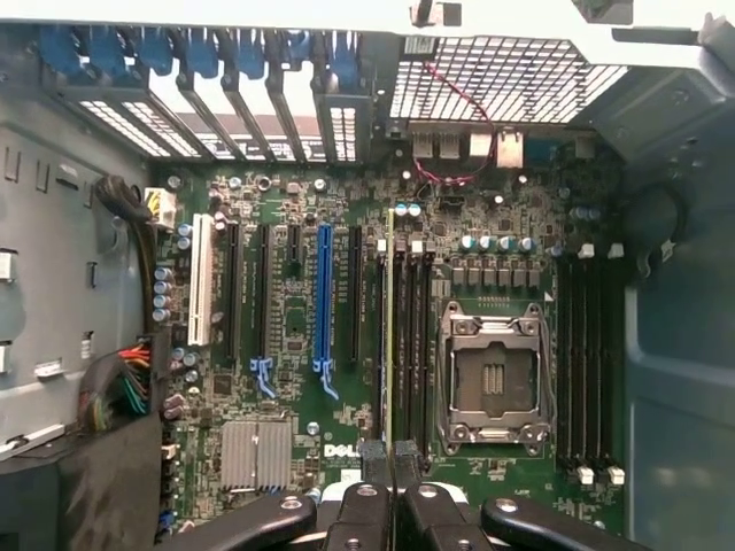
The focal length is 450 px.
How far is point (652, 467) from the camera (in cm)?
28.1
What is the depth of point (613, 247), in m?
0.297
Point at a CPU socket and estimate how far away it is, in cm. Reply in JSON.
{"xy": [494, 381], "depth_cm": 30.6}
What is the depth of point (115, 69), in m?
0.198
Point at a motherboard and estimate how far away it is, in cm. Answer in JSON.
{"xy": [348, 309], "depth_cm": 30.4}
